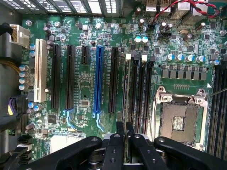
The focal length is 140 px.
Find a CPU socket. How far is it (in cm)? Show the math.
Location: (179, 120)
Edges: (151, 114), (206, 119)
Size in pixels = sqrt((206 - 151)**2 + (119 - 114)**2) = 55 px
Actual size ~ 7.9 cm
Depth = focal length * actual size / size in pixels = 140 * 7.9 / 55 = 20.1 cm
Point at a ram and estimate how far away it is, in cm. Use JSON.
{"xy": [124, 92], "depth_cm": 19.8}
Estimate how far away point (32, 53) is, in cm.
19.2
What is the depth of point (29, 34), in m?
0.197
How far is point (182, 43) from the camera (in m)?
0.191
